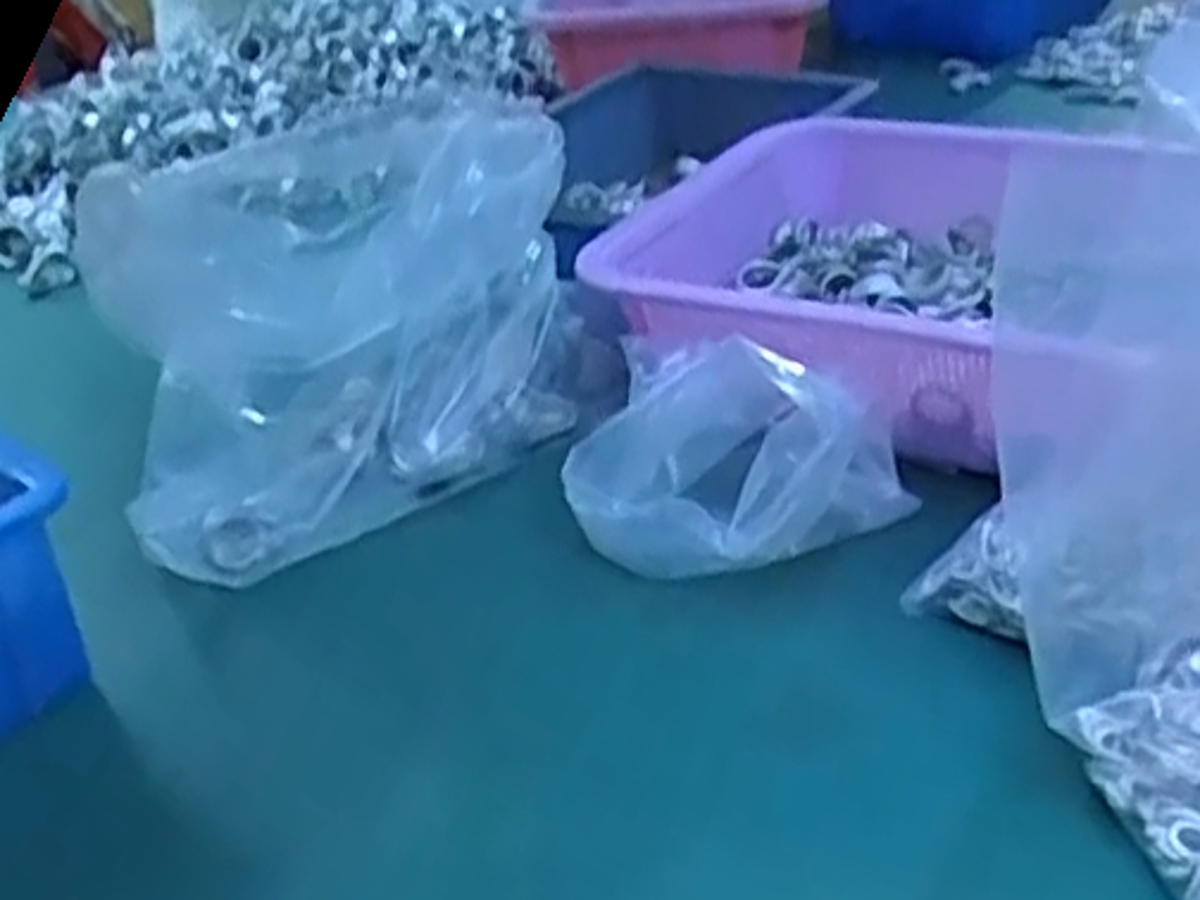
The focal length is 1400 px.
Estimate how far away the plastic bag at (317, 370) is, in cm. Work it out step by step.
Endpoints: (139, 486), (624, 373)
Real size ≈ 22.1 cm
Size in pixels = √((624 − 139)² + (486 − 373)²) = 498 px
Depth = focal length × real size / size in pixels = 1400 × 22.1 / 498 = 62.1 cm
